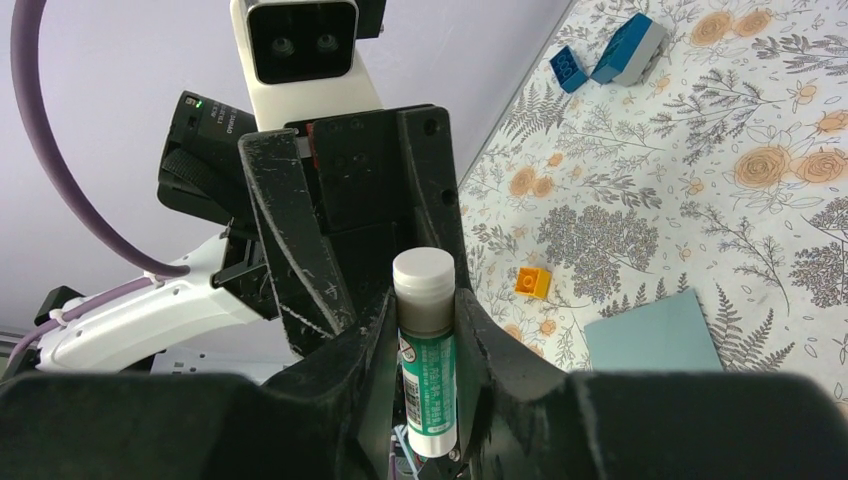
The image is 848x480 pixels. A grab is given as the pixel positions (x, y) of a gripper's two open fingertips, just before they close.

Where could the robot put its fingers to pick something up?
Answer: [[556, 85], [588, 57]]

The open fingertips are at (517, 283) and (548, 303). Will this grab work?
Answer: Yes

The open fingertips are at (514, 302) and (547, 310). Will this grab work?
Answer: No

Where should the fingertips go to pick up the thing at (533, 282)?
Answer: [[534, 308], [544, 263]]

